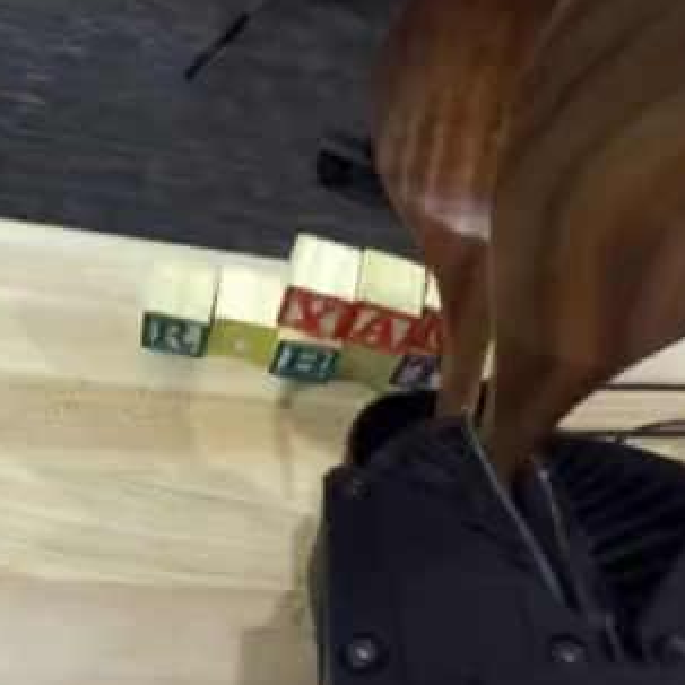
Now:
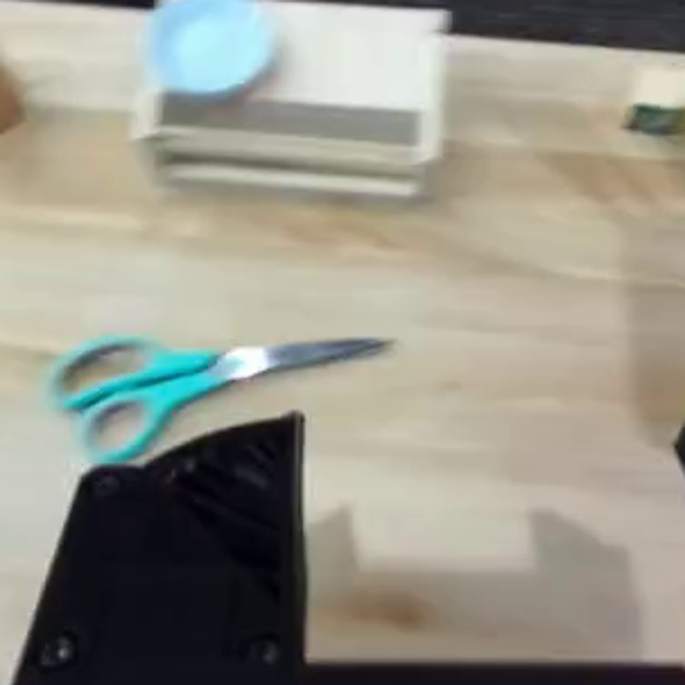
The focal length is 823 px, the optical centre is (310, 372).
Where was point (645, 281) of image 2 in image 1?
[160, 581]
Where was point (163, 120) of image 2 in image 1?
out of view
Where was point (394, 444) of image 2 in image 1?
out of view
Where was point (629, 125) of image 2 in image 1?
[142, 342]
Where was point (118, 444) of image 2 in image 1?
out of view
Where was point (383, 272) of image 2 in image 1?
out of view
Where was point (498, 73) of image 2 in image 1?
out of view
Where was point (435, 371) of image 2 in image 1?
out of view
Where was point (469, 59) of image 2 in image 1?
out of view
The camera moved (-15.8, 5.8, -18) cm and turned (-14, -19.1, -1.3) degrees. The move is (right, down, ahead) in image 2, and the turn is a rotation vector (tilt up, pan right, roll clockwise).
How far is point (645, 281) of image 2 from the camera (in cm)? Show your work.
Match in image 1: (160, 581)
Lens distortion: small
With the camera's turn undone = (160, 581) rotated by (14, 19.1, 1.3) degrees = (436, 373)
Disparity in x = 436 - 645 = -209 px
Pixels from centre = 436 - 310 = 126 px
Depth = (focal length * move right - pixels from centre * move ahead) / disparity = (823 * (-15.8) - 126 * (-18)) / (-209) = (-13003.4 - (-2268)) / (-209) = -10735.4 / (-209) = 51.4 cm
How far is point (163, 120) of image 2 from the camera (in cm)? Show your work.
Match in image 1: out of view, so can't triangulate
Depth by eye ≈ 51.3 cm
